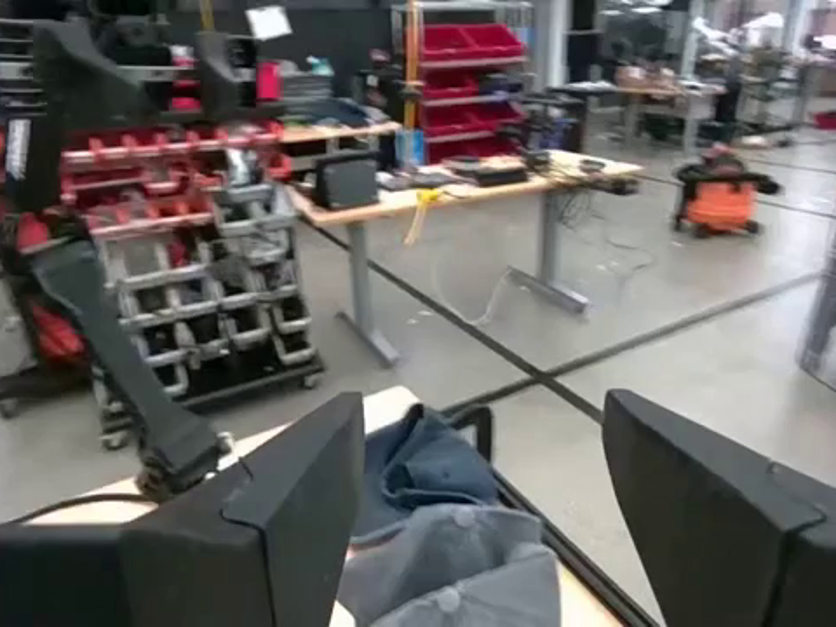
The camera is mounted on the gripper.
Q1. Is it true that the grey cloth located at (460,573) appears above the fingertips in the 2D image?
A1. no

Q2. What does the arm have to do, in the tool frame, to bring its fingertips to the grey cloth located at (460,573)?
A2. right 1.6 cm, down 28.6 cm, forward 24.2 cm

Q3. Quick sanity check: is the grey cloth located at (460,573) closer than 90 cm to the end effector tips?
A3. yes

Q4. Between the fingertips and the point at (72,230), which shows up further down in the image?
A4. the fingertips

